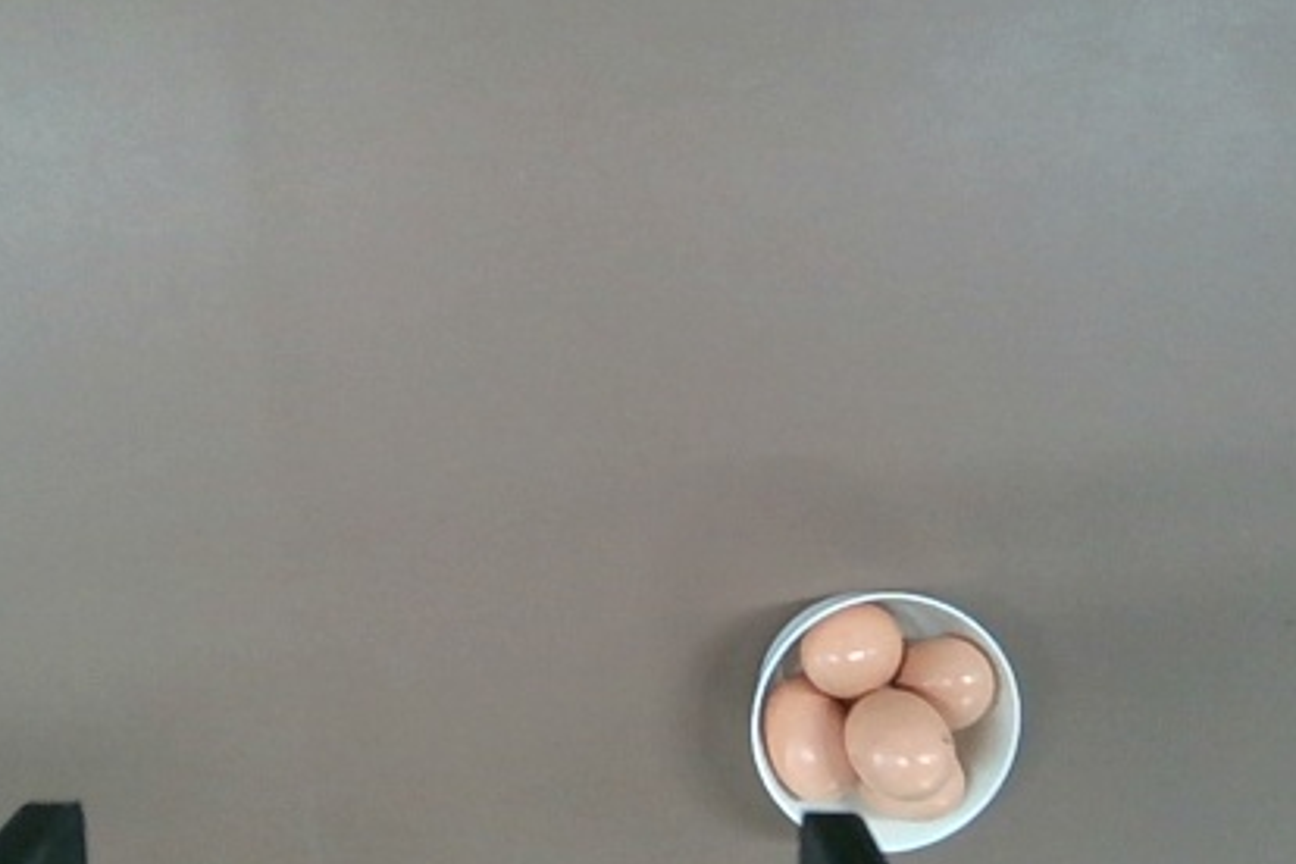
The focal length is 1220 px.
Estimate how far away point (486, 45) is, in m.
0.54
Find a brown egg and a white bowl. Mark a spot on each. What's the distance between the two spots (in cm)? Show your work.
Brown egg: pixel (946, 671), depth ≈ 53.1 cm
White bowl: pixel (987, 749), depth ≈ 53.9 cm
Gap in the image plane ≈ 4.3 cm
Depth gap = 53.9 - 53.1 = 0.8 cm
Distance = √(gap in the image plane² + depth gap²) = √(4.3² + 0.8²) = 4.4 cm
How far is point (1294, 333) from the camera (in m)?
0.56
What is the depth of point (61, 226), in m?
0.55
